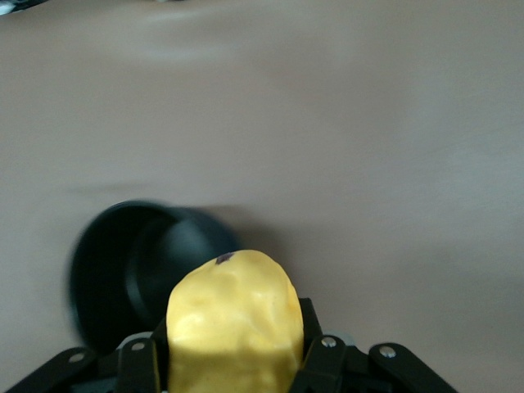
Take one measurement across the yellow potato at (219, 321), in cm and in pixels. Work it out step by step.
Real span ≈ 5.7 cm
Edge pixels: (165, 321), (302, 321)
Span in the image = 302 - 165 = 137 px
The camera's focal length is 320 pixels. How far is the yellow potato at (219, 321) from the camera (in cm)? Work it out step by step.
Distance from the camera = focal length · real span / span in the image = 320 · 5.7 / 137 = 13.3 cm
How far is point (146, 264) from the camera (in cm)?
38.8
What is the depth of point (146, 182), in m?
0.388
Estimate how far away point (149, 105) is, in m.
0.392
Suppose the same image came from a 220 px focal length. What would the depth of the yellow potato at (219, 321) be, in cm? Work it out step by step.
Distance from the camera = focal length · real span / span in the image = 220 · 5.7 / 137 = 9.2 cm
